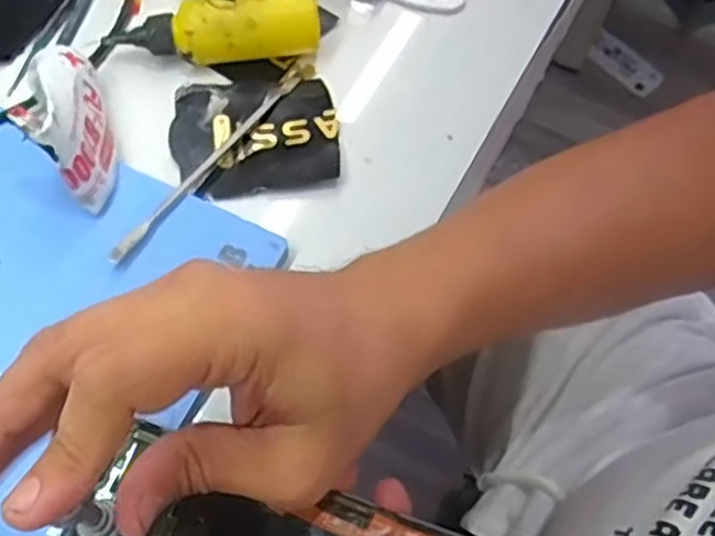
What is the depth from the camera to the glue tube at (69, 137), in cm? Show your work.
Edges: (31, 61), (116, 180)
Real size across the view: about 7.5 cm
Apparent size = sqrt((116 - 31)^2 + (180 - 61)^2) = 146 px
Focal length: about 750 px
Depth = focal length * real size / apparent size = 750 * 7.5 / 146 = 38.5 cm
